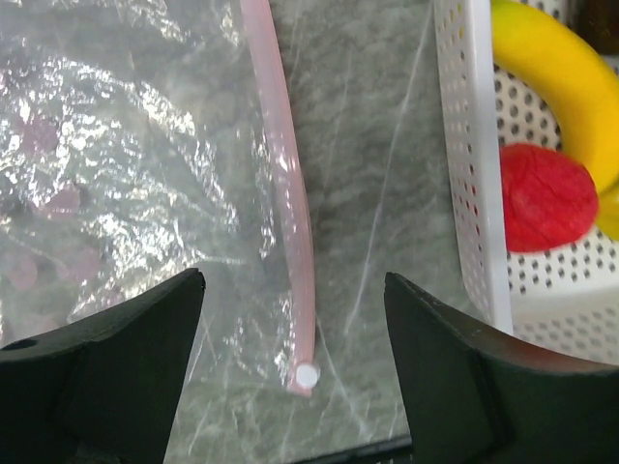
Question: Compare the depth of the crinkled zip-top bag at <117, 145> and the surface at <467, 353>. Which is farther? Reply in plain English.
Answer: It's the crinkled zip-top bag at <117, 145>.

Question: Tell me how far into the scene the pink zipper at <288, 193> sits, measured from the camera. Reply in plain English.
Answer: Close to 25.1 cm.

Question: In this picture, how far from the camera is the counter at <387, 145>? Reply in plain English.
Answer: It's roughly 25.1 cm from the lens.

